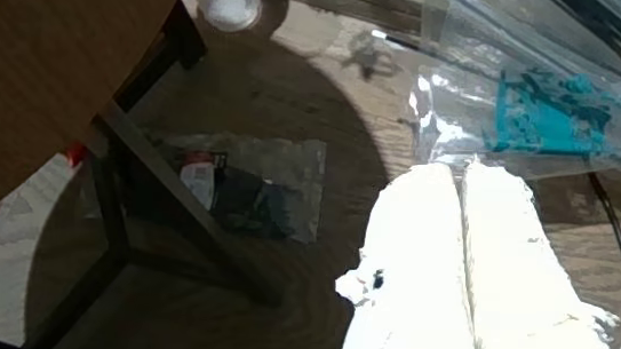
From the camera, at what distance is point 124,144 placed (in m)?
0.367

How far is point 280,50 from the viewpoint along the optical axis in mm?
795

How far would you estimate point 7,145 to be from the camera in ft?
0.822

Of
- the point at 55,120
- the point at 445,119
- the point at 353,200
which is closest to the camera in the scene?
the point at 55,120

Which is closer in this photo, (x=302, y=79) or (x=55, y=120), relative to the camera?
(x=55, y=120)

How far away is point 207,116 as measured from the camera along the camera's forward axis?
77.7 cm

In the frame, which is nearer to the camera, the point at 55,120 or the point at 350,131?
the point at 55,120

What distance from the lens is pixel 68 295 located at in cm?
65.9

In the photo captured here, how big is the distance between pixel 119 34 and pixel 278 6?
568 mm

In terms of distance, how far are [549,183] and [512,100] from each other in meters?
0.160

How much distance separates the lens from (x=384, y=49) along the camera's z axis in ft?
2.537

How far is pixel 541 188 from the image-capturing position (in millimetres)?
687

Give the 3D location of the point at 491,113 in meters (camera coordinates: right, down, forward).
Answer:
(0.141, -0.047, 0.569)

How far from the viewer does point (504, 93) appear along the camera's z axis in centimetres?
56.1

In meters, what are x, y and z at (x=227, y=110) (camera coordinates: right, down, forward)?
(-0.085, -0.064, 0.776)

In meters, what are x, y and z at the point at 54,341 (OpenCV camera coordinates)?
(-0.223, 0.147, 0.655)

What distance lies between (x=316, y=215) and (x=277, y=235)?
1.63 inches

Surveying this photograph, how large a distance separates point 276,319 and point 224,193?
0.135 m

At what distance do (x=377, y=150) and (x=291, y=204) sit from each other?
0.332ft

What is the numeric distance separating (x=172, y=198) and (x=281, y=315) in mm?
284

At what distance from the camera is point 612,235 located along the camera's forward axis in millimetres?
651

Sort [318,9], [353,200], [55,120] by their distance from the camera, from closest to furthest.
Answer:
[55,120]
[353,200]
[318,9]
